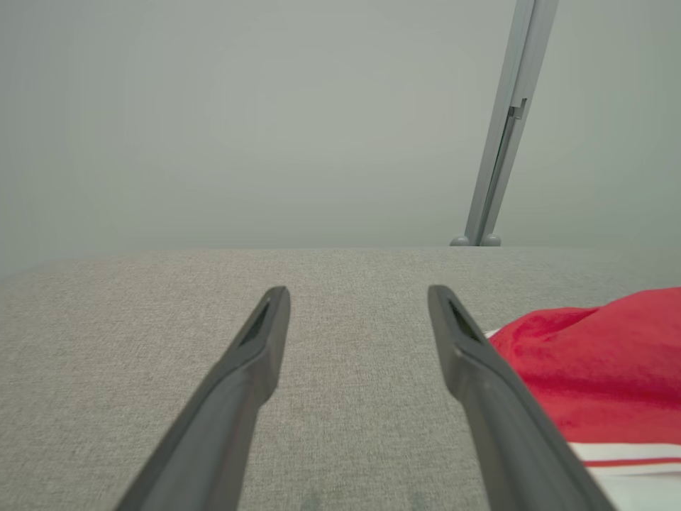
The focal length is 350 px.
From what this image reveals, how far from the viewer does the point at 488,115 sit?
59.2 centimetres

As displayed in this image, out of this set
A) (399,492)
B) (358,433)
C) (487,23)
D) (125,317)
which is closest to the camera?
(399,492)

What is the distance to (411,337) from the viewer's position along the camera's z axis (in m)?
0.25

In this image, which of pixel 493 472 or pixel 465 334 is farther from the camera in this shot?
pixel 465 334

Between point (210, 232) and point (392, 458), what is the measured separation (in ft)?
1.95

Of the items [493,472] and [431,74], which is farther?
[431,74]

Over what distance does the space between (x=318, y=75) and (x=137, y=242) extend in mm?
453

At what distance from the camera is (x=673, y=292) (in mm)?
215

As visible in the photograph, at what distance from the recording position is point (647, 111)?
593 millimetres

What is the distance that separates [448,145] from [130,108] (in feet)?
1.73

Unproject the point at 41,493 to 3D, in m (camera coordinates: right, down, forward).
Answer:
(-0.142, 0.112, 0.160)

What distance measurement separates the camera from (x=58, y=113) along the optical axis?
1.884 ft

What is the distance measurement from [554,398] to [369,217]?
1.702 feet

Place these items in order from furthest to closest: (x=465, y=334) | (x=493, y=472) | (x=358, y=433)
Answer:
1. (x=358, y=433)
2. (x=465, y=334)
3. (x=493, y=472)

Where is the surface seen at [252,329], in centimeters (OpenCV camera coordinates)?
(-2.2, 1.9, 8.8)

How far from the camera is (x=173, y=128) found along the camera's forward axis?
593 mm

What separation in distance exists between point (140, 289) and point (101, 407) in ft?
0.43

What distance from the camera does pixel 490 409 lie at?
0.212 ft

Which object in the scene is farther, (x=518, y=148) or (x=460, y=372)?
(x=518, y=148)

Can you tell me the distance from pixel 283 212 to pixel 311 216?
53 mm

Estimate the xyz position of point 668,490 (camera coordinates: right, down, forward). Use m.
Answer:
(0.146, 0.105, 0.132)

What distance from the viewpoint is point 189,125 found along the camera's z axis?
1.939 feet

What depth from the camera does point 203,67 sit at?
0.55 m
